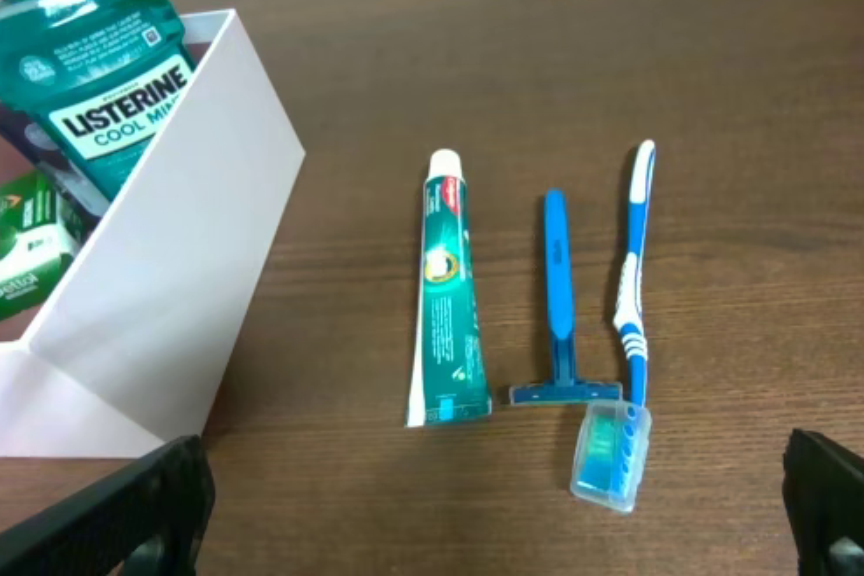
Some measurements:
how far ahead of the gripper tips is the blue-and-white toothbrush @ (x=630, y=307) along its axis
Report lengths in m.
0.137 m
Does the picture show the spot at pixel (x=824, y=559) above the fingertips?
no
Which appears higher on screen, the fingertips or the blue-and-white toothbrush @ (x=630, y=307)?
the blue-and-white toothbrush @ (x=630, y=307)
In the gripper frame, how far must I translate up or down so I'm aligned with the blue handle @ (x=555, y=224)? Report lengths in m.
0.026 m down
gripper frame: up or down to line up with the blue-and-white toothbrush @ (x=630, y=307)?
down
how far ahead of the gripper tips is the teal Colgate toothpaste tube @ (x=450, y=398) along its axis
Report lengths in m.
0.108 m
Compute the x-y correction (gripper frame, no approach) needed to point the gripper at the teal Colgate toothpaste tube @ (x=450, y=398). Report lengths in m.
0.013 m to the left, then 0.071 m down
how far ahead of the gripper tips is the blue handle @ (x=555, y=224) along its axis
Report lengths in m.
0.181 m
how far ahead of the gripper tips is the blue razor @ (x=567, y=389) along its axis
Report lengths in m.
0.111 m
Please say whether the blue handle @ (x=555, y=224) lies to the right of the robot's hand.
yes
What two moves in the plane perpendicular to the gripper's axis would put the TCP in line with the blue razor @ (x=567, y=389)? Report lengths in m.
0.033 m to the right, then 0.069 m down
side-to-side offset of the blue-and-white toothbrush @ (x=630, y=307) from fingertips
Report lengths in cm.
6.1 cm to the right
